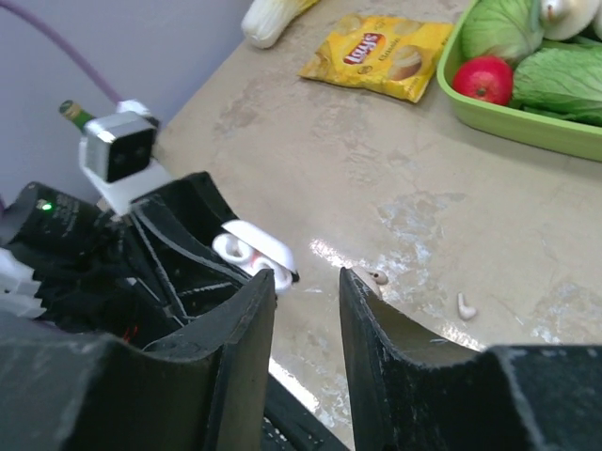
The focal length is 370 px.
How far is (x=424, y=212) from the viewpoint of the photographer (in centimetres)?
49.5

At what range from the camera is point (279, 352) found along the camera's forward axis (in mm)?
478

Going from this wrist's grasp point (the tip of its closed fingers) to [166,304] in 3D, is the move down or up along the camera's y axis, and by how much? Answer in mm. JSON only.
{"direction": "down", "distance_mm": 40}

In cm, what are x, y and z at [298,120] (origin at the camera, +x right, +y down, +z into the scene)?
(-1.7, -19.1, 63.9)

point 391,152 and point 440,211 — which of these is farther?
point 391,152

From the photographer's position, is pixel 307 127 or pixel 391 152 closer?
pixel 391 152

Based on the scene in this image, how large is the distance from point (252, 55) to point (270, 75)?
8.5 cm

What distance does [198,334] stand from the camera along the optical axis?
0.08 meters

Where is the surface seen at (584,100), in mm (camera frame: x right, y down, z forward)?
(298, -142, 394)

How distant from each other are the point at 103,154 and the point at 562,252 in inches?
18.49

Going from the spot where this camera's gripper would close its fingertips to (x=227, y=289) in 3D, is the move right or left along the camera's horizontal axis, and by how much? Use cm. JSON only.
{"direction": "left", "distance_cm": 5.9}

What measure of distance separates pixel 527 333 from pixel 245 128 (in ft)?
1.76

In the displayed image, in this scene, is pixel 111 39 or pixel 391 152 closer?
pixel 391 152

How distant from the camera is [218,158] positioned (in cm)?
66.2

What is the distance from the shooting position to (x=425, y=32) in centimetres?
58.8

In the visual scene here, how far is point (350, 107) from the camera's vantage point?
614 millimetres

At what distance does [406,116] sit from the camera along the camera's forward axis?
57.0 cm

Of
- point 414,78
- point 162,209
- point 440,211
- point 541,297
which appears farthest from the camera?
point 414,78

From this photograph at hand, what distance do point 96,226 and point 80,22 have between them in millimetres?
479

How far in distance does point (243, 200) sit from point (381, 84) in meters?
0.28

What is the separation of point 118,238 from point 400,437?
32.0 cm

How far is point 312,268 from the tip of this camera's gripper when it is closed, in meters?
0.37

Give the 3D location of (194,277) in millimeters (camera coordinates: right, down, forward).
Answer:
(-88, 36, 284)

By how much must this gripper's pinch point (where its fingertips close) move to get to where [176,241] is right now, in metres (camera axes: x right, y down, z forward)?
(-0.093, -0.010, 0.114)

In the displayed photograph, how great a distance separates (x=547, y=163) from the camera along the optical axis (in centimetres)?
46.9

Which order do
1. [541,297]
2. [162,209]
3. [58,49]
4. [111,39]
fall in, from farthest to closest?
1. [111,39]
2. [58,49]
3. [541,297]
4. [162,209]

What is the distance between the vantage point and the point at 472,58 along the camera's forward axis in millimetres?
501
